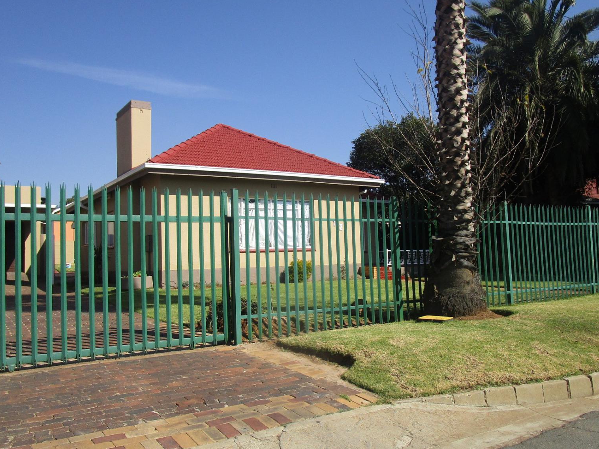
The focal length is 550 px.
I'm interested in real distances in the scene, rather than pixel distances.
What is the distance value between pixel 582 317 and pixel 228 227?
581 centimetres

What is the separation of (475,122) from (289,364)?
787 cm

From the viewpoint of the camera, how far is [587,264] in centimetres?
1302

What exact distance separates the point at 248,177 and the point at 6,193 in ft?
33.5

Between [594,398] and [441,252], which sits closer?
[594,398]

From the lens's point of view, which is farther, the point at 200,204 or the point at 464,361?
the point at 200,204

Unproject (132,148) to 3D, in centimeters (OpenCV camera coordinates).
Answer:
(-568, -259, 1842)

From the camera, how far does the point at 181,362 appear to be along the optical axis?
6.57 meters

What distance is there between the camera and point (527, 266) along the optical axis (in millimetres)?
11400

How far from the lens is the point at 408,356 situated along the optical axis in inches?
242

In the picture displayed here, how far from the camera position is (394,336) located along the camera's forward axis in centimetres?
704

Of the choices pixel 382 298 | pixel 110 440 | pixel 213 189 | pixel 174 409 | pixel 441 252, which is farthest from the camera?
pixel 213 189

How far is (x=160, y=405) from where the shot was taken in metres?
4.96

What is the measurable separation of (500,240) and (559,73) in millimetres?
12472

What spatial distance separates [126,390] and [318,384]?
1951 millimetres

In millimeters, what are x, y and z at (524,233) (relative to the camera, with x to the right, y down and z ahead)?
(4629, 191, 11319)

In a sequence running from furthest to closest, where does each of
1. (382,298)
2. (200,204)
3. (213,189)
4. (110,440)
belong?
(213,189) > (382,298) > (200,204) > (110,440)

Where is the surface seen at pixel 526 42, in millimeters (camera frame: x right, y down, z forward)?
(8501, -6831, 20597)

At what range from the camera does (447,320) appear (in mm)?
8462

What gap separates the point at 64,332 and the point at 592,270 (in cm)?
1182

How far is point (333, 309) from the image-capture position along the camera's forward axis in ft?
28.0

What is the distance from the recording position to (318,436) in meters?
4.35

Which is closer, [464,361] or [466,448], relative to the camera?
[466,448]
